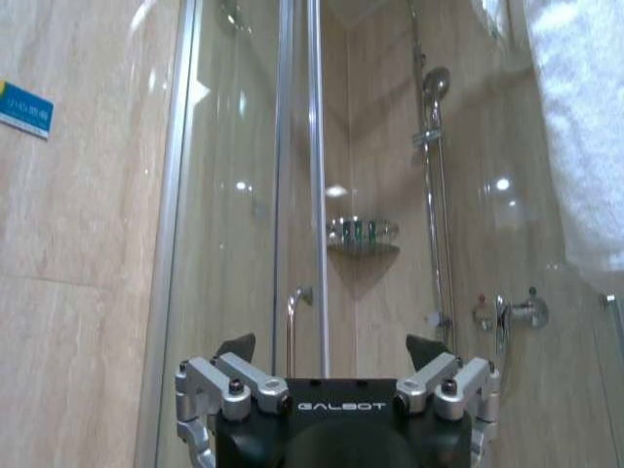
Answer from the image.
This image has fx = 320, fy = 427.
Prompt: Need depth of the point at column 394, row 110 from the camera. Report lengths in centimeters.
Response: 124.7 cm

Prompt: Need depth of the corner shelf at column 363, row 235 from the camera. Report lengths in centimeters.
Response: 118.2 cm

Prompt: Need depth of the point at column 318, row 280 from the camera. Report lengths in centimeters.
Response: 46.3 cm

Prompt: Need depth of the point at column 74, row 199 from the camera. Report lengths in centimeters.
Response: 61.2 cm

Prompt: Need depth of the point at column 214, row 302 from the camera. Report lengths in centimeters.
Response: 72.9 cm

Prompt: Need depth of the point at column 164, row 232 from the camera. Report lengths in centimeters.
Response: 70.7 cm

